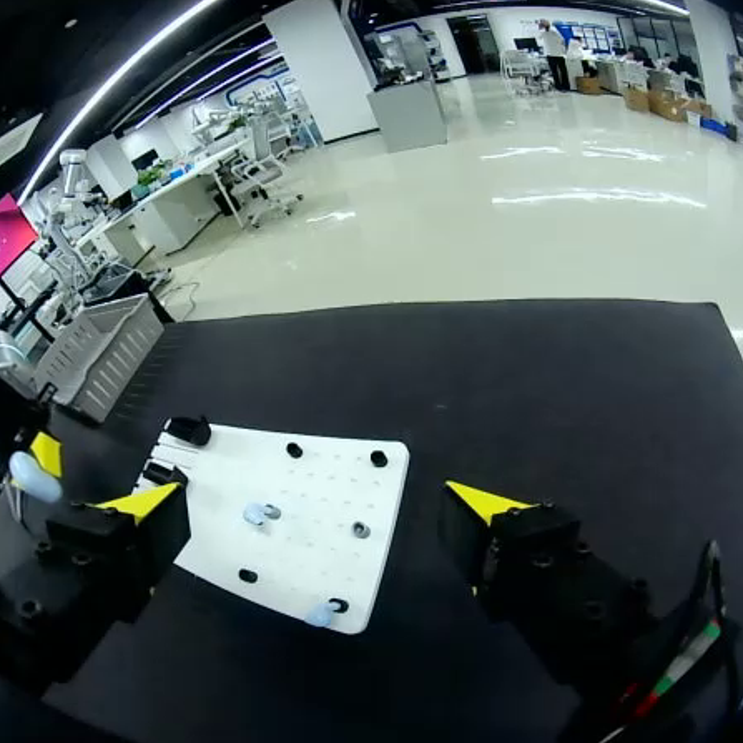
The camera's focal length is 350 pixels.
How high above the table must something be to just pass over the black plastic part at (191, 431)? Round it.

~3 cm

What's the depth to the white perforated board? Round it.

~27 cm

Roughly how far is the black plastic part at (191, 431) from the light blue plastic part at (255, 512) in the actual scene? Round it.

~12 cm

